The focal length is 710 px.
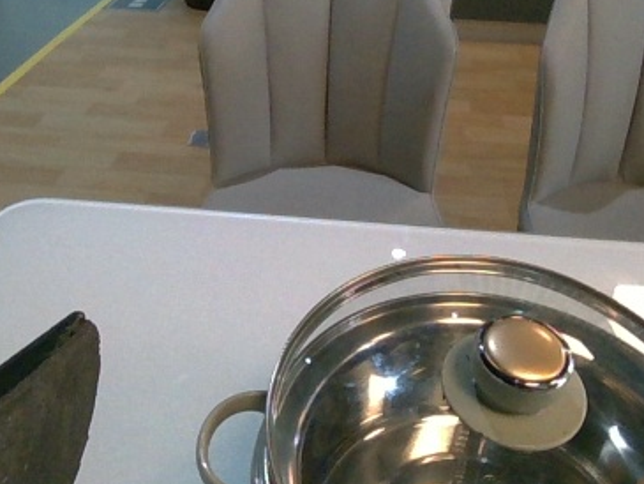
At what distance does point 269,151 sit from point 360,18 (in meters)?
0.333

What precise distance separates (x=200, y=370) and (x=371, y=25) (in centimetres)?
93.5

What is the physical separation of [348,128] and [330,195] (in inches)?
6.28

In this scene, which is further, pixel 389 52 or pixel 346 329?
pixel 389 52

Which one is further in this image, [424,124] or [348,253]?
[424,124]

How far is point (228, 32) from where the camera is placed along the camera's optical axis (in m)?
1.304

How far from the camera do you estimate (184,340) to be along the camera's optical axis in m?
0.637

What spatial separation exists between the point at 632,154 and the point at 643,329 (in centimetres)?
109.5

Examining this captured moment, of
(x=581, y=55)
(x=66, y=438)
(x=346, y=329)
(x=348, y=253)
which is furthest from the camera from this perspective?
(x=581, y=55)

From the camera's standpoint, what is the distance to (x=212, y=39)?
129.2cm

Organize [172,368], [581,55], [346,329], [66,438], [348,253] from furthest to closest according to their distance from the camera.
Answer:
[581,55]
[348,253]
[172,368]
[346,329]
[66,438]

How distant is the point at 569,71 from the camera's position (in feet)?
4.111

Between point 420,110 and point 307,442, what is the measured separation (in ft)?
3.407

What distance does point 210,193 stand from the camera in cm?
141.6

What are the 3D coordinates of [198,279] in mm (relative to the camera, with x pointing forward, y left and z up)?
(705, 123, -37)

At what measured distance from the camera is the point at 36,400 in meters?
0.082

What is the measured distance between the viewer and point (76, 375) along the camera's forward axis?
9.3 cm

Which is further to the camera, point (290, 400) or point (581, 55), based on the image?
point (581, 55)

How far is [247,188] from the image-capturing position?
142.5 cm

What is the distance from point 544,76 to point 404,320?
95.4 centimetres

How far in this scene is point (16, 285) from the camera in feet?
2.264

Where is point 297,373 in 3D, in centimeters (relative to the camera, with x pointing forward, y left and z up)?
(40.2, 1.4, -7.3)

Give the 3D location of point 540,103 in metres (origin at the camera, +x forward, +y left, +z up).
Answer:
(1.288, -0.404, 0.256)
